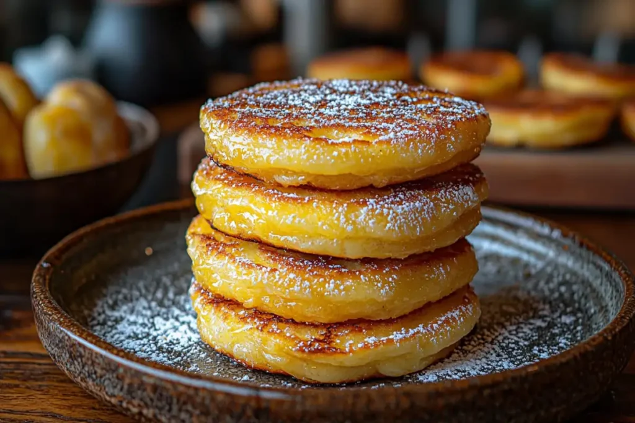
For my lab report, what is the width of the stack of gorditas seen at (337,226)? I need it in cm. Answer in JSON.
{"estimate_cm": 10.8}
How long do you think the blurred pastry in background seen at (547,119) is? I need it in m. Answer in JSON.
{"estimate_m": 0.075}
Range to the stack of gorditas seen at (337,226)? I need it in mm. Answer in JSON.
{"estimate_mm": 372}
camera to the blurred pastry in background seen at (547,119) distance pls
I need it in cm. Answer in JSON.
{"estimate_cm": 67.2}
